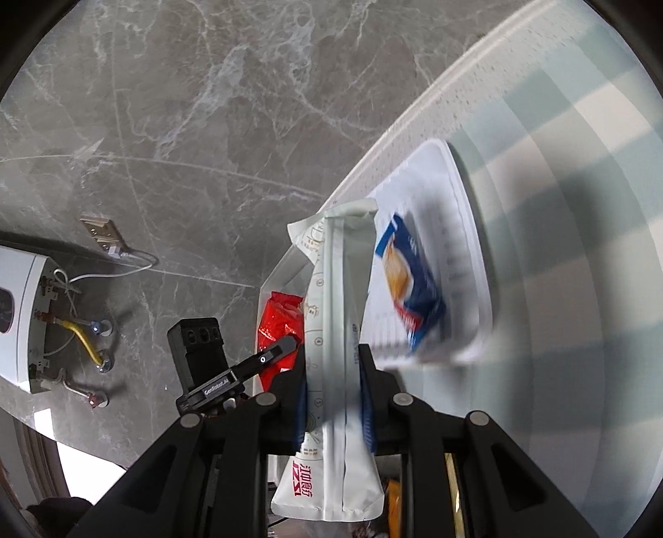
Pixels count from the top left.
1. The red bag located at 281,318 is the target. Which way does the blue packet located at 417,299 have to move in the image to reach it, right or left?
Left.
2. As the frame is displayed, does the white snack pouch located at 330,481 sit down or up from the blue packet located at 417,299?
Down.
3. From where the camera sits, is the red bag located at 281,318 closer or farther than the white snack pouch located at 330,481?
Farther.
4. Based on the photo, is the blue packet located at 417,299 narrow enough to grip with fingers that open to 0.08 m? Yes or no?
Yes.
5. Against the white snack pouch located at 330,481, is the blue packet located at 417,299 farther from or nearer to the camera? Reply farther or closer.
Farther.
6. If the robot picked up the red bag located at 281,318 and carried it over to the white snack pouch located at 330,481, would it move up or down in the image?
Down.
